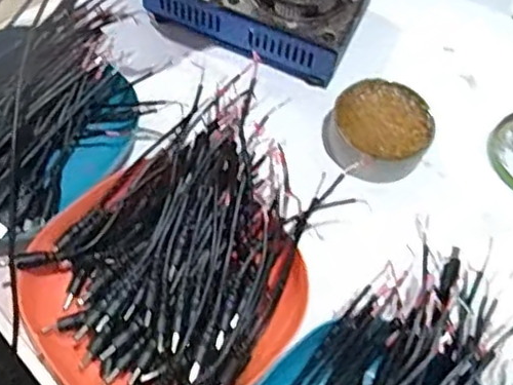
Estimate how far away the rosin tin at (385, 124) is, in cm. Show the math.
Edge pixels: (321, 132), (435, 132)
Real span ≈ 7.5 cm
Apparent span = 435 - 321 = 114 px
Focal length ≈ 650 px
Distance = focal length × real span / apparent span = 650 × 7.5 / 114 = 42.8 cm
